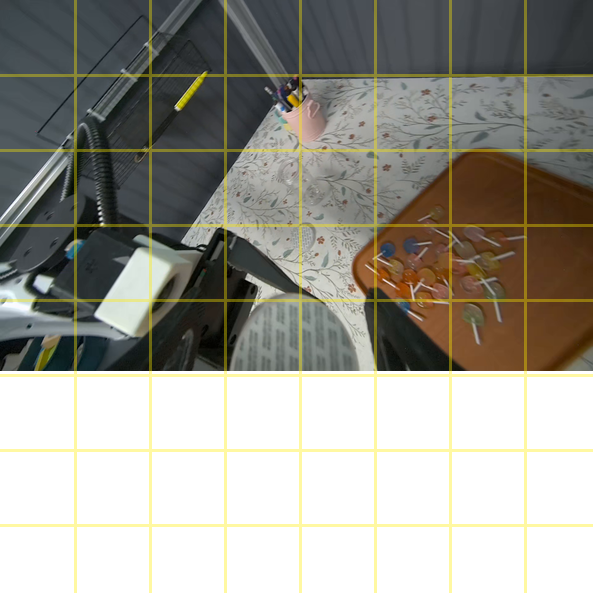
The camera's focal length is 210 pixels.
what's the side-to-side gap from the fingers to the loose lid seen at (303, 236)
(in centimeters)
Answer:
Estimate: 3.2 cm to the right.
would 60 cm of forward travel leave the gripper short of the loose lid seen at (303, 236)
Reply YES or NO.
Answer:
NO
